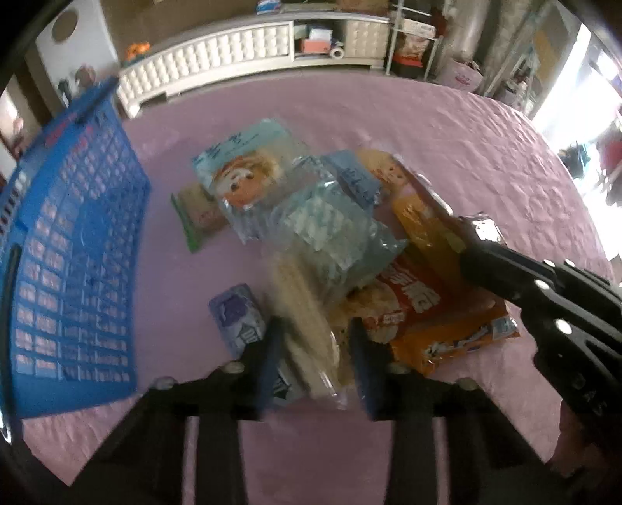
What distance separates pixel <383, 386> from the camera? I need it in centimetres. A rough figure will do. The depth is 7cm.
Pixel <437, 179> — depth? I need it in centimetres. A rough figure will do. The camera is 20cm from pixel <437, 179>.
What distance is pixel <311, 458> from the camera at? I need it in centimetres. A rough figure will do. It's roughly 11cm from the lens.
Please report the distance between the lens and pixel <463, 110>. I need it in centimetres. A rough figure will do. Roughly 27cm from the viewpoint.
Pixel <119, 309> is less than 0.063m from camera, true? no
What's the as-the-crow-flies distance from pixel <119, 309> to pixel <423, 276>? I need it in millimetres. It's about 221mm.
